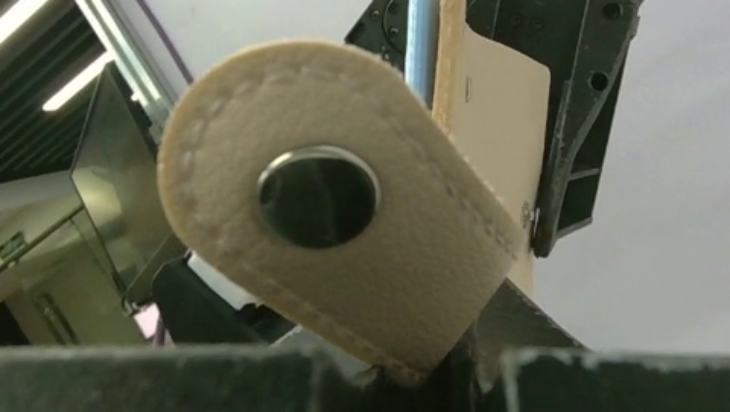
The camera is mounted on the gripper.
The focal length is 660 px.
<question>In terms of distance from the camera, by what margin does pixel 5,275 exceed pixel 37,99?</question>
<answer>1217 mm</answer>
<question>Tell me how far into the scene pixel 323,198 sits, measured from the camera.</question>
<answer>63 mm</answer>
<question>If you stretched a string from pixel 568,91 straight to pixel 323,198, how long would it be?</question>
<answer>211 mm</answer>
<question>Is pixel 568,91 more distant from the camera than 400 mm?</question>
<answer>no</answer>
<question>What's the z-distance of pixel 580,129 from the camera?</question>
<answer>246 mm</answer>
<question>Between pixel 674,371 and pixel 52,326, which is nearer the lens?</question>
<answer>pixel 674,371</answer>
